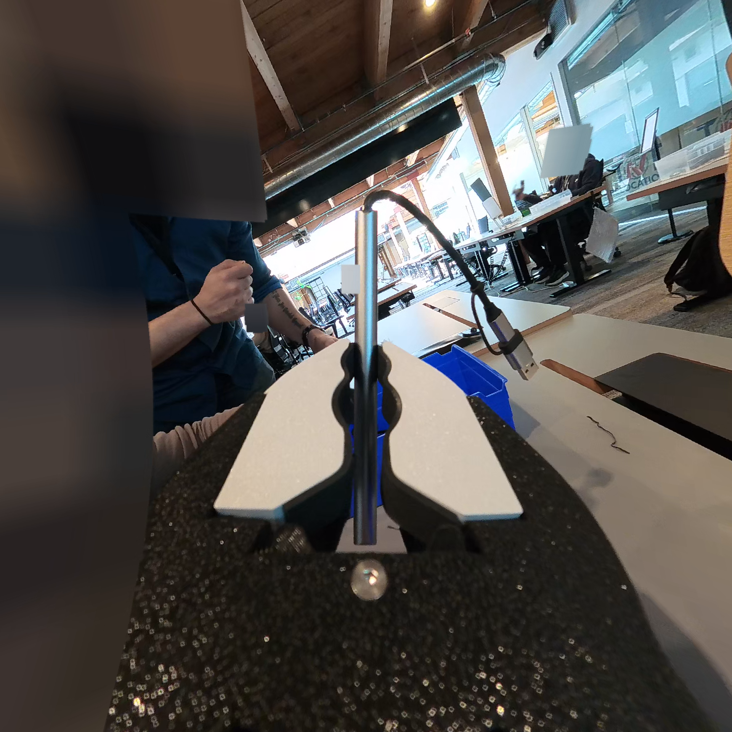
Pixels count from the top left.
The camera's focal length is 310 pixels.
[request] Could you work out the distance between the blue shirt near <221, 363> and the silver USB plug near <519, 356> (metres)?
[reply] 0.623 metres
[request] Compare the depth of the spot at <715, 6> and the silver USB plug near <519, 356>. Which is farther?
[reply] the spot at <715, 6>
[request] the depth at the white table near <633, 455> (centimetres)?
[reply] 31.7 centimetres
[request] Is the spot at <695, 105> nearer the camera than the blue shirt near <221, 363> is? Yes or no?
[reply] no
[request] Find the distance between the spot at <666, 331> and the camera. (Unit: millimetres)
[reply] 484 millimetres
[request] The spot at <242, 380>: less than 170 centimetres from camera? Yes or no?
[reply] yes
